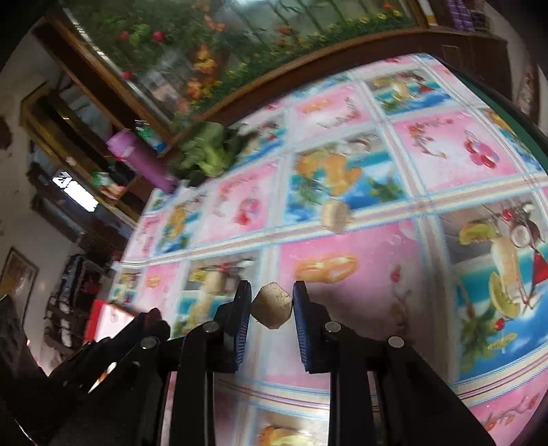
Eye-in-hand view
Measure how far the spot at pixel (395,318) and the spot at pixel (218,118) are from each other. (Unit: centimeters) 128.1 cm
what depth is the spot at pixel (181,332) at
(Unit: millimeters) 210 mm
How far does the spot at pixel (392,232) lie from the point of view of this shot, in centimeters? 14.6 cm
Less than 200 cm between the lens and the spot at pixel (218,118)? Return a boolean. true
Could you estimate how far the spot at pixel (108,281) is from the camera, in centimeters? 276.6 cm
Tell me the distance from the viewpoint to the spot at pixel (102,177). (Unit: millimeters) 1420 mm
